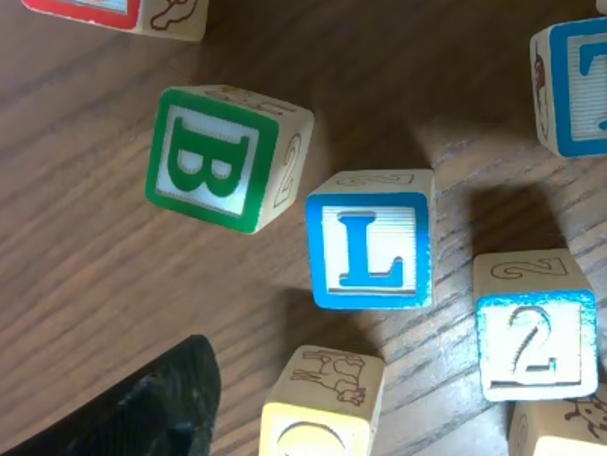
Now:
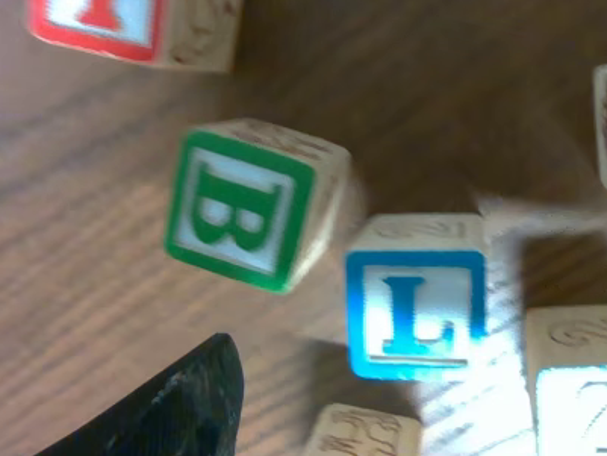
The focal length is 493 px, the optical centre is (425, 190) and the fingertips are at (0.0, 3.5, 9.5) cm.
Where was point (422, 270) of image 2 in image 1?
[373, 210]
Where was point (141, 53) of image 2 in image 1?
[121, 21]
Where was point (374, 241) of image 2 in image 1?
[332, 187]
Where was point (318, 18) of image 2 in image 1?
out of view
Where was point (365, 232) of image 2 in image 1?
[326, 182]
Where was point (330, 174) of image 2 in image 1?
[294, 130]
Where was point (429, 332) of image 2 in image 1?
[381, 266]
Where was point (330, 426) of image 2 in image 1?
[300, 362]
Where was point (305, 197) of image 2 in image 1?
[269, 148]
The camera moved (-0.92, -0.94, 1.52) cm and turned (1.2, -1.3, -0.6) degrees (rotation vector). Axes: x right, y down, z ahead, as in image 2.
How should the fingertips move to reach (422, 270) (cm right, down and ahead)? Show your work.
Same point in image 1: (373, 210)
Lens distortion: small
Corrected for the turn = (373, 210) rotated by (-1.2, 1.3, 0.6) degrees = (384, 220)
Shift in y = 220 - 270 = -50 px
Pixels from centre = 220 - 190 = 30 px
Depth = (focal length * move down - pixels from centre * move ahead) / shift = (493 * (-0.94) - 30 * 1.52) / (-50) = (-463.42 - 45.6) / (-50) = -509.02 / (-50) = 10.2 cm
Right of the camera = (x - centre x) * depth / focal length = (422 - 425) * 10.2 / 493 = -0.1 cm
Down from the camera = (y - centre y) * depth / focal length = (270 - 190) * 10.2 / 493 = 1.7 cm
Offset = (right, down, depth) - fingertips = (-0.1, 1.7, 10.2) - (0.0, 3.5, 9.5) = (-0.1, -1.8, 0.7) cm
Is that point where the fingertips would close? maybe
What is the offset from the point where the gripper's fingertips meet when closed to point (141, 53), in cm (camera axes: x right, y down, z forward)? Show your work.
Same point in image 1: (121, 21)
Lens distortion: small
Corrected for the turn = (121, 21) rotated by (-1.2, 1.3, 0.6) degrees = (140, 32)
Shift in y = 32 - 53 = -21 px
Pixels from centre = 32 - 190 = -158 px
Depth = (focal length * move down - pixels from centre * move ahead) / shift = (493 * (-0.94) - (-158) * 1.52) / (-21) = (-463.42 - (-240.16)) / (-21) = -223.26 / (-21) = 10.6 cm
Right of the camera = (x - centre x) * depth / focal length = (141 - 425) * 10.6 / 493 = -6.1 cm
Down from the camera = (y - centre y) * depth / focal length = (53 - 190) * 10.6 / 493 = -2.9 cm
Offset = (right, down, depth) - fingertips = (-6.1, -2.9, 10.6) - (0.0, 3.5, 9.5) = (-6.1, -6.4, 1.1) cm
Is that point where the fingertips would close? no
